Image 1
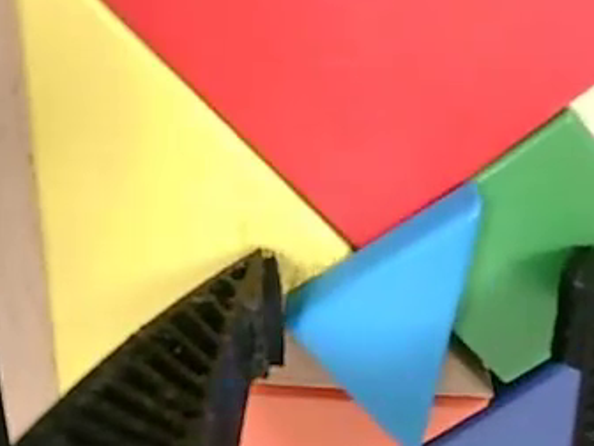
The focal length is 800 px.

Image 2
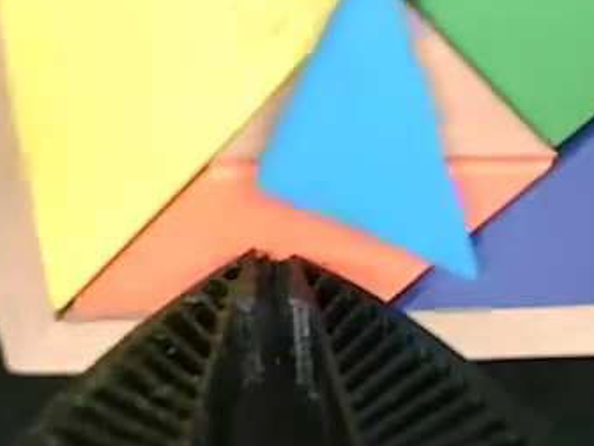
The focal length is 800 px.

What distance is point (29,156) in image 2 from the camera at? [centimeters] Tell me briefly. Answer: It's roughly 12 cm from the lens.
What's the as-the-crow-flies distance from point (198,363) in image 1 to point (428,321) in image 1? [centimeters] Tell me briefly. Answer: The distance is about 4 cm.
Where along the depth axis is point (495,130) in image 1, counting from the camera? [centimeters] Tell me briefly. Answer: That's 11 cm.
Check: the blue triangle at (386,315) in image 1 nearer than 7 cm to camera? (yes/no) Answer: No.
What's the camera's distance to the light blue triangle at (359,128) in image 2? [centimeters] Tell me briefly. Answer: It's 11 cm away.
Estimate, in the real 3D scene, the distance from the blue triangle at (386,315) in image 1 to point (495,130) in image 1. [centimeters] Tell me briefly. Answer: 3 cm
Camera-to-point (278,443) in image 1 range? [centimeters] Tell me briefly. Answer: About 15 cm from the camera.
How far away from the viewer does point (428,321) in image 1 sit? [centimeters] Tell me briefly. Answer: Close to 12 cm.
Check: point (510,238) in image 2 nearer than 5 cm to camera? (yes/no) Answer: No.
